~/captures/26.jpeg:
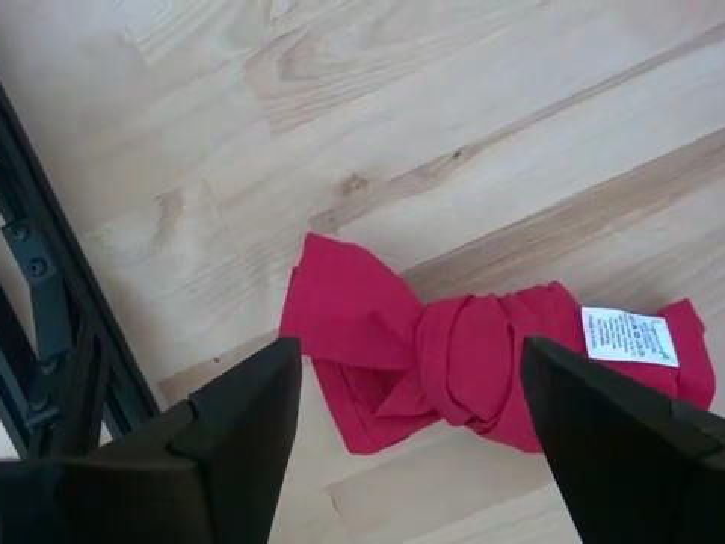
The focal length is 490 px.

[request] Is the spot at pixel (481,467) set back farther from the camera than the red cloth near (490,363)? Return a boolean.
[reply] true
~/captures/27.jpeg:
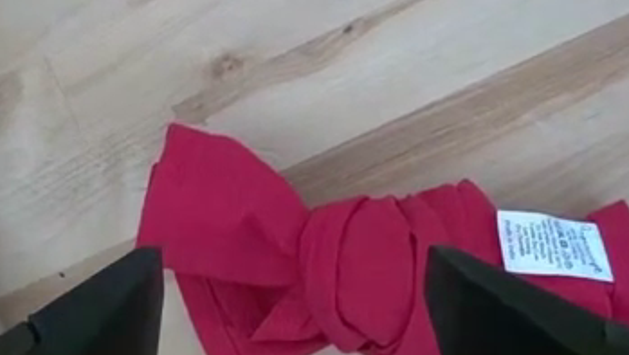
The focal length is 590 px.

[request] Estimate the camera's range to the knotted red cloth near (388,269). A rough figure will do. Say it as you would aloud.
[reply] two hundred twenty-four millimetres
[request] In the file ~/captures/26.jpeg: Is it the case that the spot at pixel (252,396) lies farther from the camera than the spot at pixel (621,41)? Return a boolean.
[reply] false
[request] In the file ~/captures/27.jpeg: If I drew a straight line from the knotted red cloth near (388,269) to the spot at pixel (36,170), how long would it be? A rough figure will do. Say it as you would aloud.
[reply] one hundred sixty-six millimetres
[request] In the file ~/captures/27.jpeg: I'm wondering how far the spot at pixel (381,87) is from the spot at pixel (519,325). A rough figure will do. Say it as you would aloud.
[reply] one hundred ninety-four millimetres
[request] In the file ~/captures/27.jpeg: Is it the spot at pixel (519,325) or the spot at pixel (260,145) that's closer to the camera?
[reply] the spot at pixel (519,325)
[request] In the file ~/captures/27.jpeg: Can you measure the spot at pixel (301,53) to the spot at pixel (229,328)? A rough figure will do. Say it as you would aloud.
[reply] one hundred twenty-seven millimetres
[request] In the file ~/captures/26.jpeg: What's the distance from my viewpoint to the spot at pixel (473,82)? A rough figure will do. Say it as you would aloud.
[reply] two hundred fifty-four millimetres
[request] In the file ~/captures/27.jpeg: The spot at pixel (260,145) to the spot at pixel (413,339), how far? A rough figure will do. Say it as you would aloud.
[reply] one hundred five millimetres
